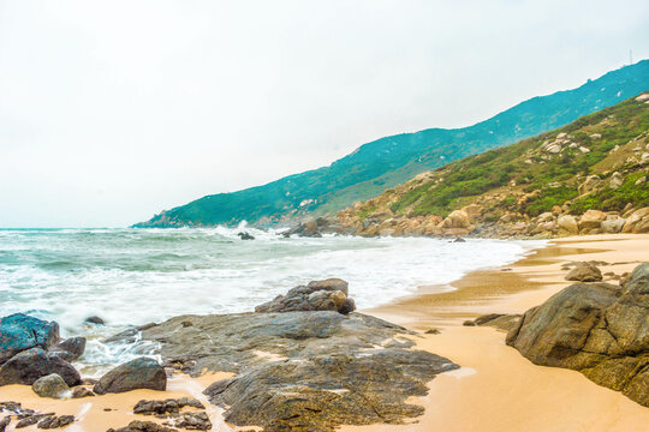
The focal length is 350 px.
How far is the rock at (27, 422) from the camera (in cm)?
364.1
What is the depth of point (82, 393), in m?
4.46
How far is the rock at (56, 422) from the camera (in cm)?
360.3
